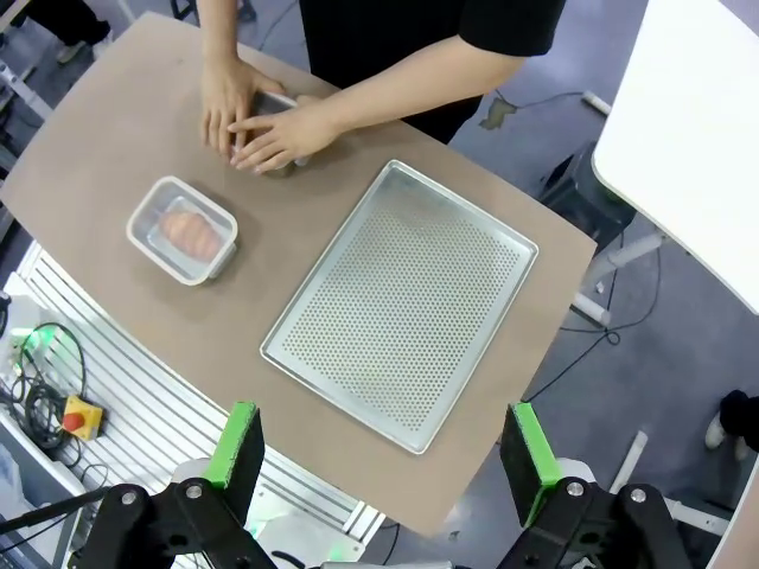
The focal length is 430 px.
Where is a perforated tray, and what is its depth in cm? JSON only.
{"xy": [401, 307], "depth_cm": 69.2}
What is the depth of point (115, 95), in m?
0.762
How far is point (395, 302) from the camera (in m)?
0.693
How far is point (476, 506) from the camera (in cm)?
147.7
